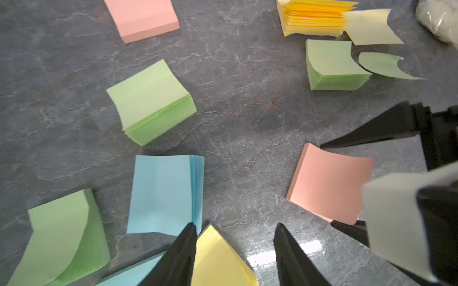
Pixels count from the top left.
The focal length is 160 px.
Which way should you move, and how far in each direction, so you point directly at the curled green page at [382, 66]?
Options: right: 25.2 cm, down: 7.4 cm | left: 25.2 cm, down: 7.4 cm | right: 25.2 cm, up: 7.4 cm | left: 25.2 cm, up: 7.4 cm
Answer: right: 25.2 cm, up: 7.4 cm
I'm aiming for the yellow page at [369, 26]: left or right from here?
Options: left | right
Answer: right
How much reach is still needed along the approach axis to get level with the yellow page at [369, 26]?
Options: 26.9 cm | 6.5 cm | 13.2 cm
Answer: 26.9 cm
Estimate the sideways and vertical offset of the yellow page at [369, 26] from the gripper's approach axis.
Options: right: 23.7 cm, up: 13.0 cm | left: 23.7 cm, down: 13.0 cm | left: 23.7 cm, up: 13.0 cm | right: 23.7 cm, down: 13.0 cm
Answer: right: 23.7 cm, up: 13.0 cm
